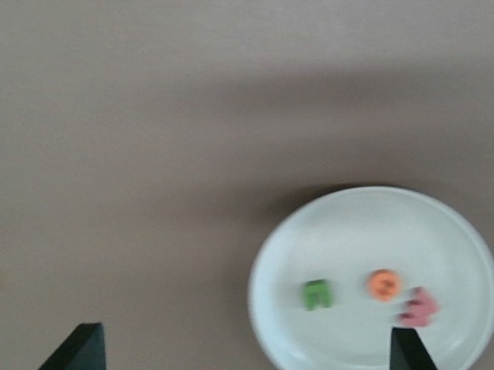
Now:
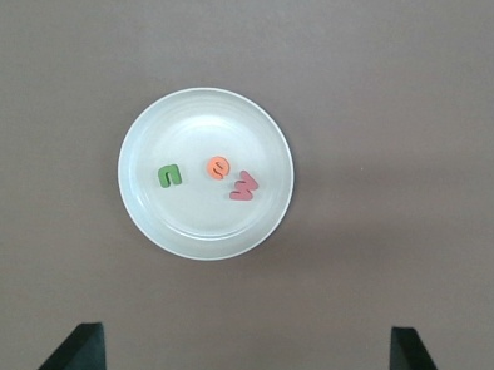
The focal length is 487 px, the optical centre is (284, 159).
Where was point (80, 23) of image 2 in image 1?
[191, 93]
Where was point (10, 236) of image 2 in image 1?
[110, 362]
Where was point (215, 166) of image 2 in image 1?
[379, 281]
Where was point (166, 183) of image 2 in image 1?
[311, 305]
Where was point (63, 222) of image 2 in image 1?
[175, 347]
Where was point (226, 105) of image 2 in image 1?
[399, 204]
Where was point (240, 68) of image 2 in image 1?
[418, 149]
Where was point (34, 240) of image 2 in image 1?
[139, 367]
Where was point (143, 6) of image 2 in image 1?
[279, 67]
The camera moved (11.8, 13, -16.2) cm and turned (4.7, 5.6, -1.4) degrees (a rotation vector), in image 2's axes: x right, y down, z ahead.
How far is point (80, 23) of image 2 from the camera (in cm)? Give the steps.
In image 1: (191, 93)
Lens distortion: small
Corrected for the turn = (191, 93) rotated by (-4.7, -5.6, 1.4) degrees = (143, 129)
Shift in y = 129 - 23 = 106 px
Pixels from centre = 129 - 159 = -30 px
Depth = (focal length * move down - pixels from centre * move ahead) / shift = (487 * 13 - (-30) * (-16.2)) / 106 = (6331 - 486) / 106 = 5845 / 106 = 55.1 cm
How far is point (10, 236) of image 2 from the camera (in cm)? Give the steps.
In image 1: (110, 362)
Lens distortion: small
Corrected for the turn = (110, 362) rotated by (-4.7, -5.6, 1.4) degrees = (40, 415)
Shift in y = 415 - 236 = 179 px
Pixels from centre = 415 - 159 = 256 px
Depth = (focal length * move down - pixels from centre * move ahead) / shift = (487 * 13 - 256 * (-16.2)) / 179 = (6331 - (-4147.2)) / 179 = 10478.2 / 179 = 58.5 cm
